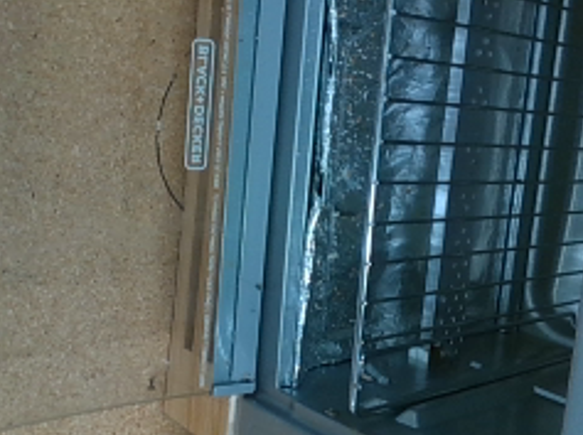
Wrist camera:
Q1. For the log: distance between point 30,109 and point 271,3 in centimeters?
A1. Close to 12.5 centimetres.

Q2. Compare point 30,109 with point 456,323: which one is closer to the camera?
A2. Looks like point 30,109.

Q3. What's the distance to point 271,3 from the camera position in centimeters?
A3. The depth is 35.0 centimetres.

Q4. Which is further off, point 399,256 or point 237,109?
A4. Point 399,256, it's more distant.

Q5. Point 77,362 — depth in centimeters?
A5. It's about 40.0 centimetres away.

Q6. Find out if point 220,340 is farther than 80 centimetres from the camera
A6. Nope

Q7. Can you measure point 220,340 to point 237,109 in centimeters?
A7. It's about 11.4 centimetres.

